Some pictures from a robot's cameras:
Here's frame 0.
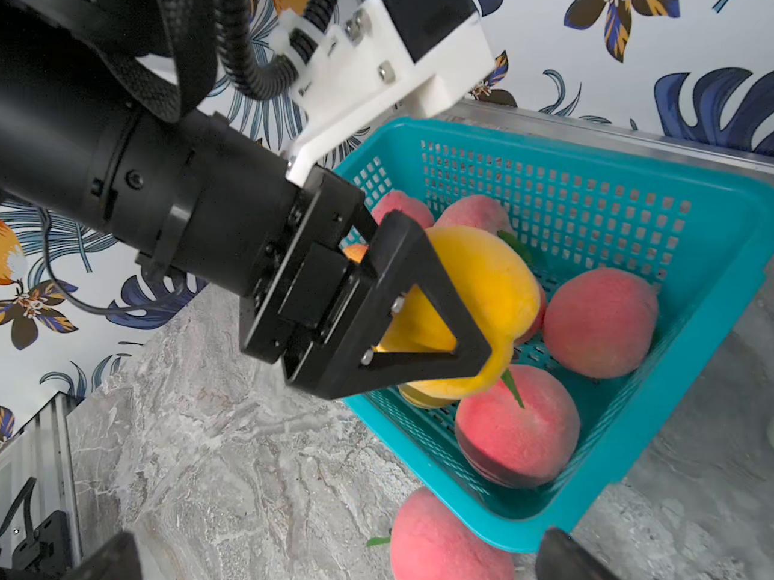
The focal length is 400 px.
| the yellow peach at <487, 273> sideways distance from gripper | 7 centimeters right |
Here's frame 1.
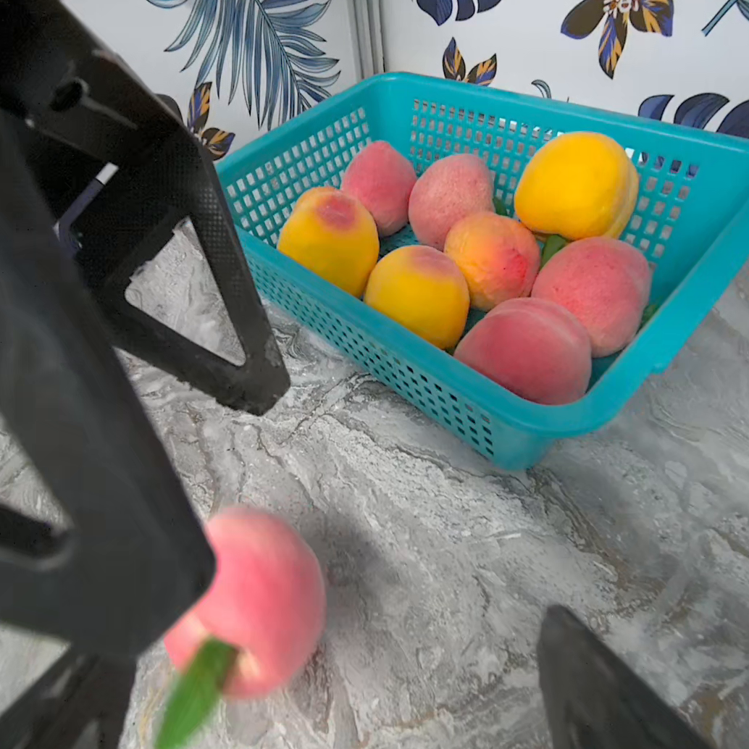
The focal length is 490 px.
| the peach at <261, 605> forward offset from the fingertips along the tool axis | 7 centimeters |
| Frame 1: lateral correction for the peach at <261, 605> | 3 centimeters left |
